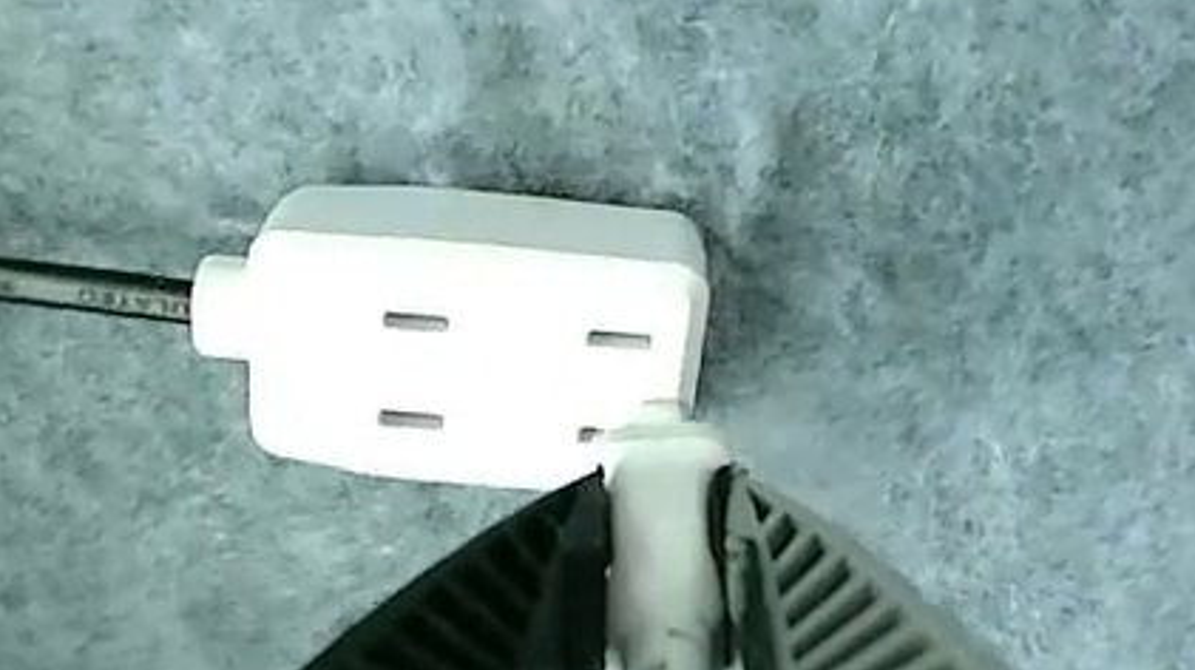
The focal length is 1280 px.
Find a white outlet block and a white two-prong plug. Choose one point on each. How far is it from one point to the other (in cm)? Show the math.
White outlet block: pixel (472, 347), depth ≈ 14.2 cm
White two-prong plug: pixel (662, 574), depth ≈ 12.7 cm
Gap in the image plane ≈ 3.1 cm
Depth gap = 14.2 − 12.7 = 1.5 cm
Total distance = √(gap in the image plane² + depth gap²) = √(3.1² + 1.5²) = 3.4 cm
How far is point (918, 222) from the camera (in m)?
0.15
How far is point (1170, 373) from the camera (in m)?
0.16
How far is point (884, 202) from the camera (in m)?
0.15
